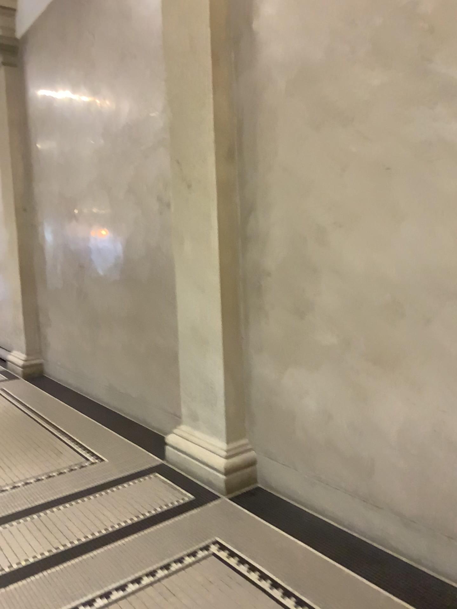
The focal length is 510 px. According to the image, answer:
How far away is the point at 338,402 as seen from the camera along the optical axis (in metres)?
2.76

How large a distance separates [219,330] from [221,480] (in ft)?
3.18

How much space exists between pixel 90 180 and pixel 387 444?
3791 millimetres

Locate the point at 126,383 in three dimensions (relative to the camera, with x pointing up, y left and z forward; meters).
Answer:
(-0.76, 0.98, 4.83)

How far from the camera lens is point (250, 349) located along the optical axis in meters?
3.33

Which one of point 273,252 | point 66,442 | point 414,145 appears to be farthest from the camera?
point 66,442

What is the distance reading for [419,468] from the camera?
2395mm

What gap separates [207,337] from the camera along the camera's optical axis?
3355 millimetres

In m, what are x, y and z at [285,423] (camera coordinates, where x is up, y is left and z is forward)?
(-0.74, -0.34, 3.11)

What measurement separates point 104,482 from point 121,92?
10.4 feet

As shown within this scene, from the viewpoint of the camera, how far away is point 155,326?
4277mm

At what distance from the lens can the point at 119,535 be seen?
2816 mm

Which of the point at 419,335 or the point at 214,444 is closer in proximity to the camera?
the point at 419,335

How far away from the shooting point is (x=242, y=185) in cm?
322

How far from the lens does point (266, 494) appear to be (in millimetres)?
3227

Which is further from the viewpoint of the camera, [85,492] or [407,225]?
[85,492]

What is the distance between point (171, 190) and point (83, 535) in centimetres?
224

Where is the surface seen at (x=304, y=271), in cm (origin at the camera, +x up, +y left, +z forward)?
(18, -42, 286)

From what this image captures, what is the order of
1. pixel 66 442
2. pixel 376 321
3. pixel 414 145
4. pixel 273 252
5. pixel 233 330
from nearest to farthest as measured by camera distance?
pixel 414 145, pixel 376 321, pixel 273 252, pixel 233 330, pixel 66 442

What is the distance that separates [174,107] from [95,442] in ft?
8.88

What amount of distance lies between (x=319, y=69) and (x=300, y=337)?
1453mm

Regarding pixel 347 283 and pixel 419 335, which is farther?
pixel 347 283

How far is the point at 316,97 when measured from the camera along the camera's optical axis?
267 centimetres
